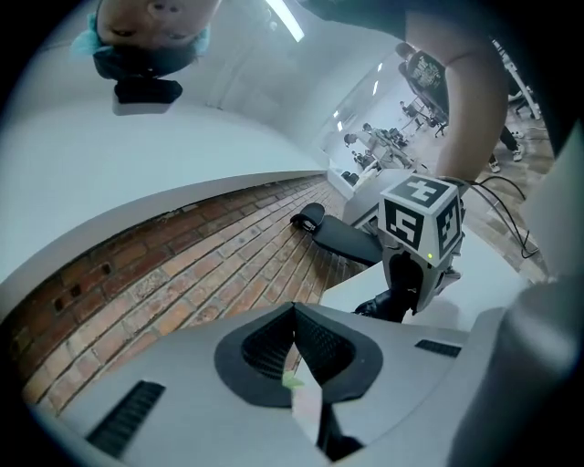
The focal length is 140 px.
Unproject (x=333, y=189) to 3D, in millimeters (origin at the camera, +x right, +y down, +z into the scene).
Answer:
(809, -875, 2518)

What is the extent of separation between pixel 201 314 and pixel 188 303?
0.153 feet

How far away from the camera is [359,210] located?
4.117ft

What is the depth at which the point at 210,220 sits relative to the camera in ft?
1.687

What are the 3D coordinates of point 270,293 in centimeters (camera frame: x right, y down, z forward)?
(-7.8, 21.8, 48.4)

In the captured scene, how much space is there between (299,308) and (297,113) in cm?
347.9

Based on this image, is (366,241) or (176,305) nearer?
(176,305)

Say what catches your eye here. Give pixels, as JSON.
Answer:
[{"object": "umbrella", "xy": [388, 306]}]

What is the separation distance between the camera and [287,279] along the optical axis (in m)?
0.574

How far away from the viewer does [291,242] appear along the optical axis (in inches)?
29.38

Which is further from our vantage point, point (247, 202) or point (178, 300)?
point (247, 202)

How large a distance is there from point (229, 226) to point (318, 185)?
1686 mm

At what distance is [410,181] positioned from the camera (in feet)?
0.425

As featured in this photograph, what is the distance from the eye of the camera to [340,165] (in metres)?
4.217

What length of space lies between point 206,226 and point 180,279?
0.229 metres

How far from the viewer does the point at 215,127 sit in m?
0.819

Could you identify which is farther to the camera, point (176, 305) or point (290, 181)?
point (290, 181)

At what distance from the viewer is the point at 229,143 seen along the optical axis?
75.7cm
